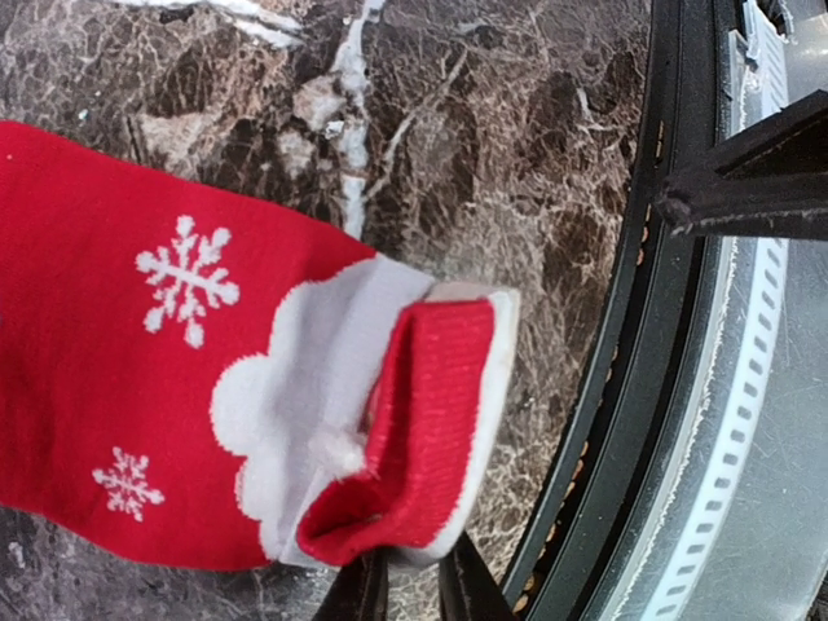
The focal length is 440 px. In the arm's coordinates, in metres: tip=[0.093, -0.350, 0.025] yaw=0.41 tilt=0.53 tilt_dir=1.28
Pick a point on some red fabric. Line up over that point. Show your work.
Red fabric: at (93, 384)
Where the gripper would land: (394, 522)
Error right in the image ≈ -0.068 m
Error up in the image ≈ 0.041 m
Image right, in the arm's axes = (cos(yaw), sin(yaw)) = (cos(0.41), sin(0.41)) = (0.917, 0.399)
Image up, in the arm's axes = (-sin(yaw), cos(yaw)) = (-0.399, 0.917)
Move = error right * image right + error up * image up = -0.068 * (0.917, 0.399) + 0.041 * (-0.399, 0.917) = (-0.079, 0.010) m
New position = tip + move = (0.093, -0.350) + (-0.079, 0.010) = (0.014, -0.340) m
Distance to move = sqrt((-0.079)^2 + 0.010^2) = 0.080 m
Lined up to begin with (within 0.02 m)? 0.080 >= 0.02, so no
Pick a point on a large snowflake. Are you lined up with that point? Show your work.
Large snowflake: at (176, 277)
Where the gripper would land: (394, 522)
Error right in the image ≈ -0.048 m
Error up in the image ≈ 0.063 m
Image right, in the arm's axes = (cos(yaw), sin(yaw)) = (cos(0.41), sin(0.41)) = (0.917, 0.399)
Image up, in the arm's axes = (-sin(yaw), cos(yaw)) = (-0.399, 0.917)
Move = error right * image right + error up * image up = -0.048 * (0.917, 0.399) + 0.063 * (-0.399, 0.917) = (-0.069, 0.039) m
New position = tip + move = (0.093, -0.350) + (-0.069, 0.039) = (0.024, -0.311) m
Distance to move = sqrt((-0.069)^2 + 0.039^2) = 0.079 m
Lined up (within 0.02 m)? 0.079 >= 0.02, so no
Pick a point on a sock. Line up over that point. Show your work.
Sock: at (239, 391)
Where the gripper would land: (394, 522)
Error right in the image ≈ -0.035 m
Error up in the image ≈ 0.039 m
Image right, in the arm's axes = (cos(yaw), sin(yaw)) = (cos(0.41), sin(0.41)) = (0.917, 0.399)
Image up, in the arm's axes = (-sin(yaw), cos(yaw)) = (-0.399, 0.917)
Move = error right * image right + error up * image up = -0.035 * (0.917, 0.399) + 0.039 * (-0.399, 0.917) = (-0.048, 0.022) m
New position = tip + move = (0.093, -0.350) + (-0.048, 0.022) = (0.045, -0.328) m
Distance to move = sqrt((-0.048)^2 + 0.022^2) = 0.053 m
Lined up to begin with (within 0.02 m)? 0.053 >= 0.02, so no
